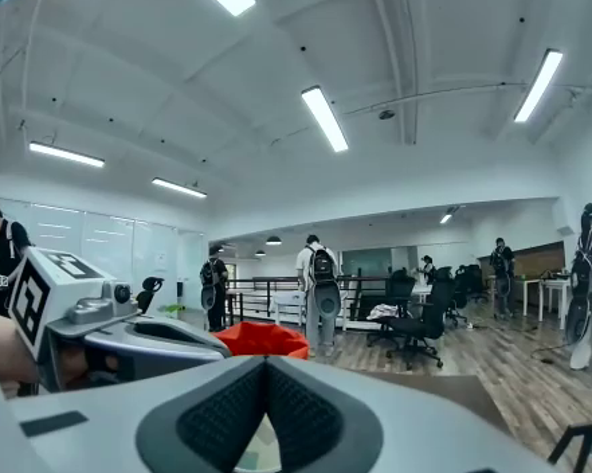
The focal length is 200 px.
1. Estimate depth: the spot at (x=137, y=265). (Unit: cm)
Its depth is about 372 centimetres.
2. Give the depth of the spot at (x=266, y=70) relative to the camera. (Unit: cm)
It's about 237 centimetres away.
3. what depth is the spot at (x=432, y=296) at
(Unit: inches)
I'd say 86 inches.
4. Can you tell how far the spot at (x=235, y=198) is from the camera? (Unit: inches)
Somewhere near 212 inches.
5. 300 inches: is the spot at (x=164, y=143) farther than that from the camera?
no
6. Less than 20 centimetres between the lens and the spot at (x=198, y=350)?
yes
